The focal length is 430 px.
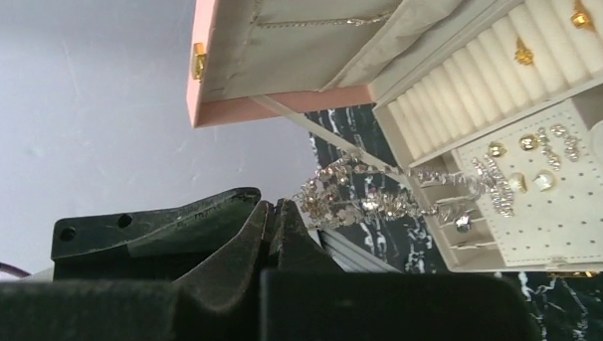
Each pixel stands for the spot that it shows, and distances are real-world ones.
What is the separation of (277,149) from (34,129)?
1.282 feet

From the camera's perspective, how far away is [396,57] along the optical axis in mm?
352

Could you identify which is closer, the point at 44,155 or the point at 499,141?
the point at 499,141

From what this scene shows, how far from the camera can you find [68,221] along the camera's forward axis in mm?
229

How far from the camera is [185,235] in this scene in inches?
8.18

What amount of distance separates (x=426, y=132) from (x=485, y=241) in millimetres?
101

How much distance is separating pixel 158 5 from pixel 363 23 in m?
0.500

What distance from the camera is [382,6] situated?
0.266 m

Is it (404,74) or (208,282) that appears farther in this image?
(404,74)

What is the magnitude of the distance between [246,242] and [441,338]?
0.247 feet

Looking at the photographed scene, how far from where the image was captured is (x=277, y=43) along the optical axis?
0.280 meters

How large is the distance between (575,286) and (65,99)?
0.682m

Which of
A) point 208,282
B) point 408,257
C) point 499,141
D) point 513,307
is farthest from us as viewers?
point 408,257

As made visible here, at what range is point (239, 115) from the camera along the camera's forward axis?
360mm

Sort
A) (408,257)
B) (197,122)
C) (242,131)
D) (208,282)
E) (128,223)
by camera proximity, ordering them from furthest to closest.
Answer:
(242,131), (408,257), (197,122), (128,223), (208,282)

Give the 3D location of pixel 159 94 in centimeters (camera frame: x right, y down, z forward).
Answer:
(-23.0, -12.3, 69.4)

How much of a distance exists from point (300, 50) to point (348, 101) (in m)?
0.110

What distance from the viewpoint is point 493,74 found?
11.37 inches

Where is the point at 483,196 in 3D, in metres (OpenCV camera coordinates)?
(0.137, 0.019, 0.326)

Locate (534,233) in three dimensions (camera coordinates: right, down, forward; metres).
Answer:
(0.159, 0.042, 0.294)

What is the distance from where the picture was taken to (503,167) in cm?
30.0

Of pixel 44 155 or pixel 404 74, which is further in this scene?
pixel 44 155

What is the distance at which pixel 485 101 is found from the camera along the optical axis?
0.302m
